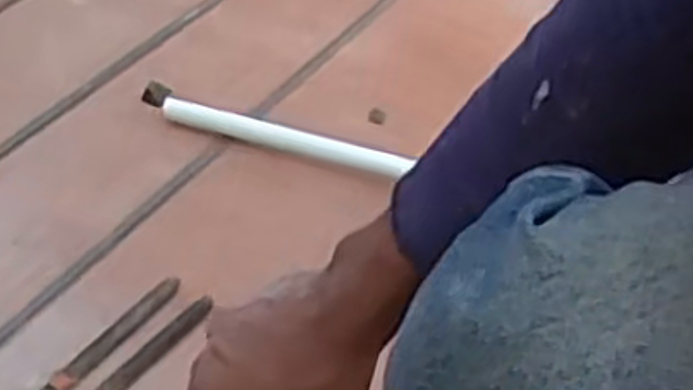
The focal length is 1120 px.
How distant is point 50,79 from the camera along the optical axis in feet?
3.684

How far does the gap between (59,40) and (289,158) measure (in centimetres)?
31.1

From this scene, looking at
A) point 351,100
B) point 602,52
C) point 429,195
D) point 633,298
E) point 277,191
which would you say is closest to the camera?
point 633,298

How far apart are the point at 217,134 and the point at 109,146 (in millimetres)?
102

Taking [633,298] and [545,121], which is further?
[545,121]

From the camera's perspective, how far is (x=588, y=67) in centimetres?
41.9

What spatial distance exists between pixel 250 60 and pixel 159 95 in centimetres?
11.1

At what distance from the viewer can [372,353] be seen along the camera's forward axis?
520 mm

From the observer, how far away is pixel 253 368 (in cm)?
54.0

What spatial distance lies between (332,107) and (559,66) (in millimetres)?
605

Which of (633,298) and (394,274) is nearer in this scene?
(633,298)

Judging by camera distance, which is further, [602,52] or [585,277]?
[602,52]

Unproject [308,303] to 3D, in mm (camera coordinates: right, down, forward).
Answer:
(-18, 52, 532)

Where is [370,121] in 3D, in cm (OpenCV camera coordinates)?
(2.2, -6.7, 101.8)

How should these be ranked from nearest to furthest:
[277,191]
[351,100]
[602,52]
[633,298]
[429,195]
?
[633,298] → [602,52] → [429,195] → [277,191] → [351,100]

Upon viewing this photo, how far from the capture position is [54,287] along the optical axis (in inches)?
34.34

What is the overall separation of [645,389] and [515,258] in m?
0.049

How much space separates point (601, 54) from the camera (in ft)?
1.363

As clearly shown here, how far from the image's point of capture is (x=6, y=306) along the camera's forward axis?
0.870m

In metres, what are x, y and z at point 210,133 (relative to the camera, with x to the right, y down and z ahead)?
(-0.121, -0.055, 0.997)

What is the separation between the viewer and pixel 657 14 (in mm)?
395

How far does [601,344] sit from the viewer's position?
0.268 meters

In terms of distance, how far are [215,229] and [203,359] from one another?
34.0 centimetres
